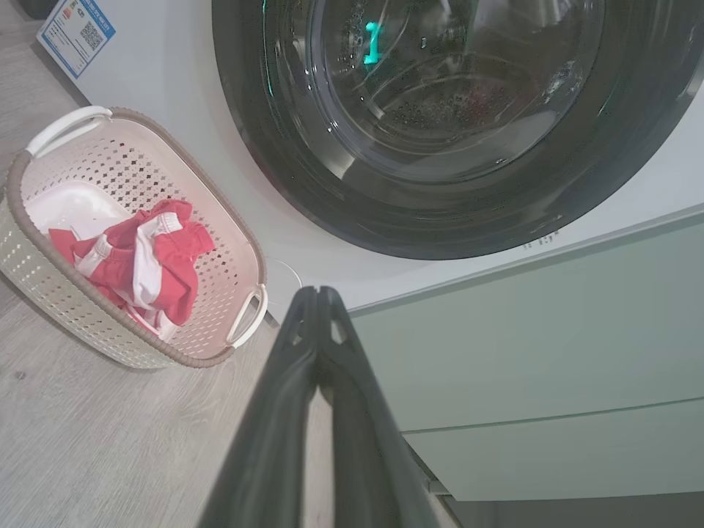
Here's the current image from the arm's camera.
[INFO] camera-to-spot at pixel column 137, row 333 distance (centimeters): 35
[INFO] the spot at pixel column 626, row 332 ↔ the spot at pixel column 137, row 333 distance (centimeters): 72
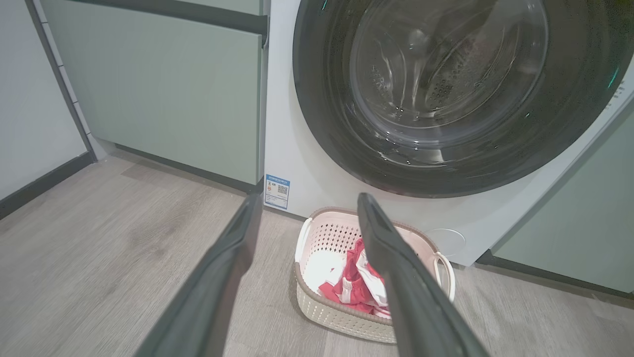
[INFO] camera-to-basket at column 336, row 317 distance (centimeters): 44
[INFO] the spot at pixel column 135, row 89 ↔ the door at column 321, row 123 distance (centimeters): 51
